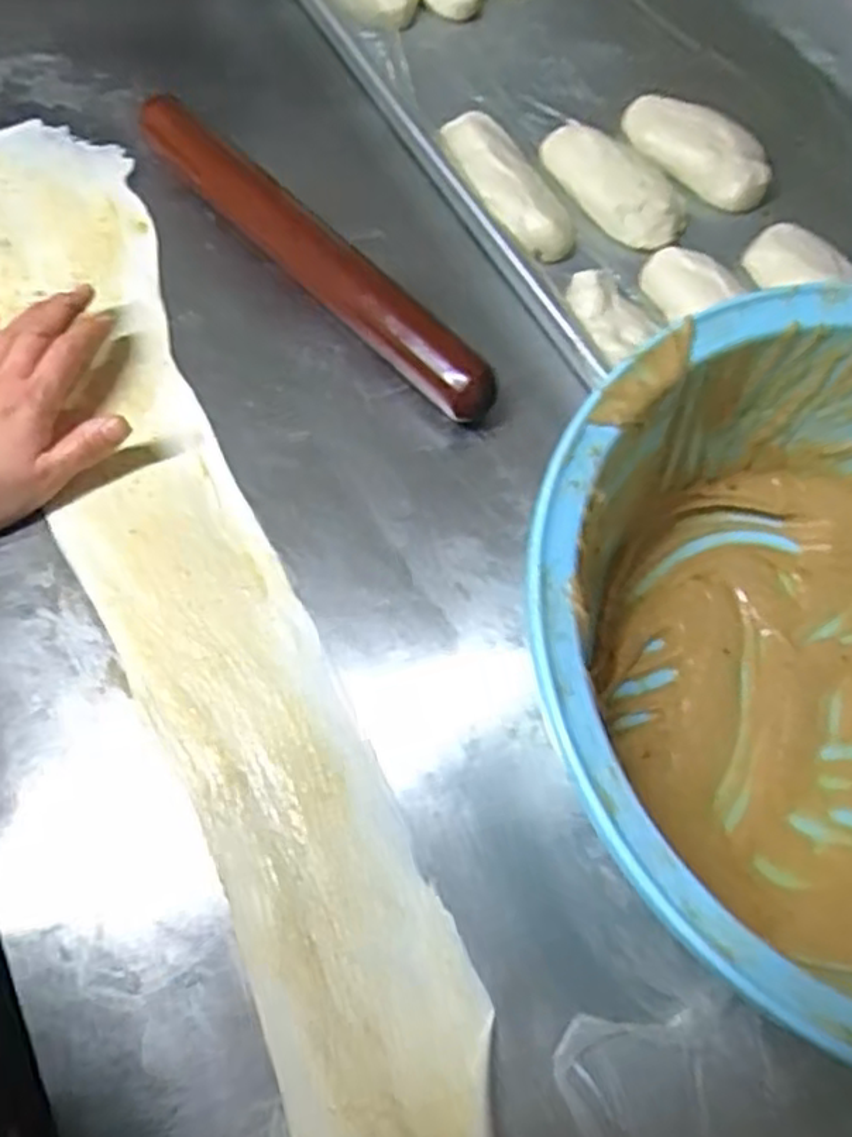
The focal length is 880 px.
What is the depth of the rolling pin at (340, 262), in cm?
57.8
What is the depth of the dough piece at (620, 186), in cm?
62.1
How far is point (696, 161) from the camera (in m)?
0.623
